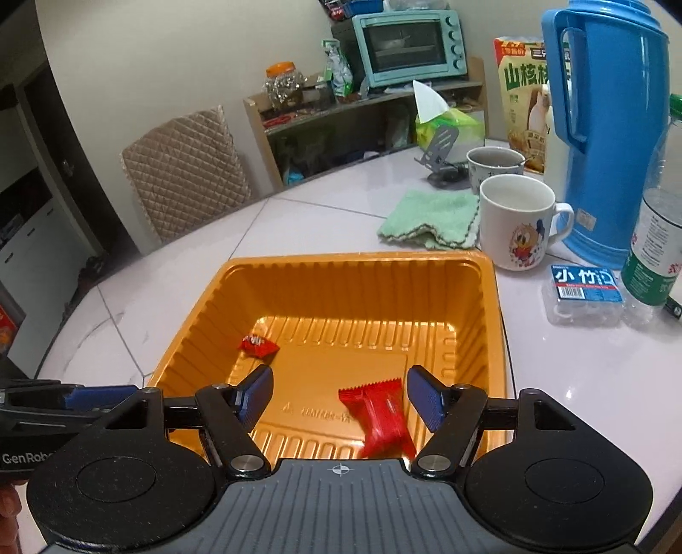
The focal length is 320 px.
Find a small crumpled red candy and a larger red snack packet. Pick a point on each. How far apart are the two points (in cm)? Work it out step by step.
Small crumpled red candy: pixel (257, 344), depth ≈ 30.2 cm
Larger red snack packet: pixel (381, 415), depth ≈ 20.8 cm
Difference in the image plane ≈ 11.5 cm
Depth difference = 30.2 - 20.8 = 9.4 cm
Total distance = √(difference in the image plane² + depth difference²) = √(11.5² + 9.4²) = 14.9 cm
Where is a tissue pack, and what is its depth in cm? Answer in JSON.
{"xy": [584, 290], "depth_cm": 23.6}
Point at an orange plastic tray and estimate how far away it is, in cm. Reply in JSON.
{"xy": [200, 307], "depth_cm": 29.2}
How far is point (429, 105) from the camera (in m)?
0.502
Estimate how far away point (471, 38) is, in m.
0.859
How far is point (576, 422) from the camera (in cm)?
6.2
